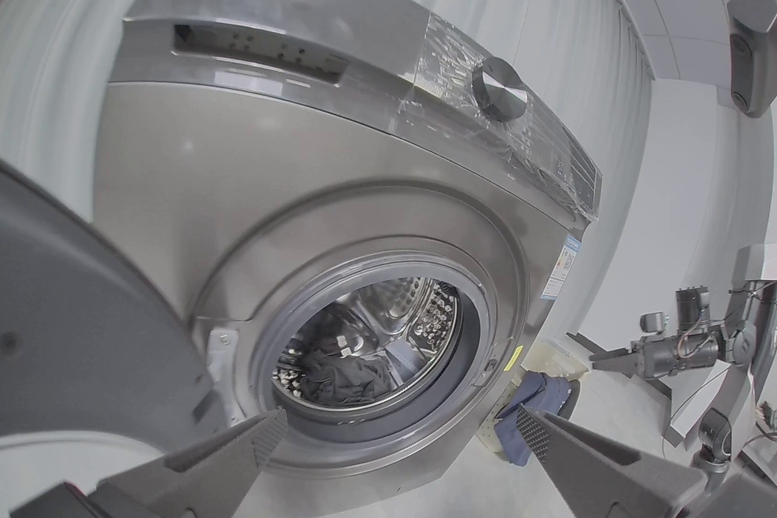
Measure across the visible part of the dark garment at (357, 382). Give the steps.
True size ≈ 17.5 cm
Edges: (305, 376), (391, 386)
Size in the image = √((391 − 305)² + (386 − 376)²) = 87 px
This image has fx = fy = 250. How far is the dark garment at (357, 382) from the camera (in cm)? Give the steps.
Distance = focal length × true size / size in the image = 250 × 17.5 / 87 = 50.3 cm
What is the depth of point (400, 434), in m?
0.364
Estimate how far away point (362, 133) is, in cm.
15.0
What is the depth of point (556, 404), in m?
0.590
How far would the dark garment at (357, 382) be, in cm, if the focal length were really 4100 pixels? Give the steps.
Distance = focal length × true size / size in the image = 4100 × 17.5 / 87 = 824.7 cm
